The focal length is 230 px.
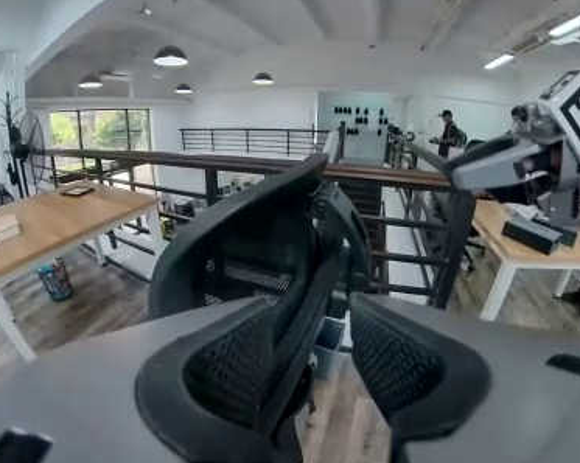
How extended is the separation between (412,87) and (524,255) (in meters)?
6.542

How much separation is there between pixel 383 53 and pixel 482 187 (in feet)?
23.523

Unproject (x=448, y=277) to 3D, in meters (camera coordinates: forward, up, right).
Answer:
(0.961, -0.239, 0.727)

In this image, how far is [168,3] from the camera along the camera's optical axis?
279.3 centimetres

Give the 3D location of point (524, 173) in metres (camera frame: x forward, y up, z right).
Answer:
(0.149, 0.044, 0.213)

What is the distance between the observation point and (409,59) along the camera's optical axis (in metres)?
4.805

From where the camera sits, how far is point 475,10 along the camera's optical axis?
221.2 cm

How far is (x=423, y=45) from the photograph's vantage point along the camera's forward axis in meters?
4.272

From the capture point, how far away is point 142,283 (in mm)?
1735

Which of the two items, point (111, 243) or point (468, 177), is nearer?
point (468, 177)

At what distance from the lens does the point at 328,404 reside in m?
0.958

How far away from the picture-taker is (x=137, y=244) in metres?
1.795

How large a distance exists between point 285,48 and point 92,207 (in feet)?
22.808

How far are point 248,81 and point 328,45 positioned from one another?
2750 millimetres

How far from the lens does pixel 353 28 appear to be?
4298 millimetres

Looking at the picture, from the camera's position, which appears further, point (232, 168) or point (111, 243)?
point (111, 243)

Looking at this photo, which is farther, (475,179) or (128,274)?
(128,274)

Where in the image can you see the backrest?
[254,247]
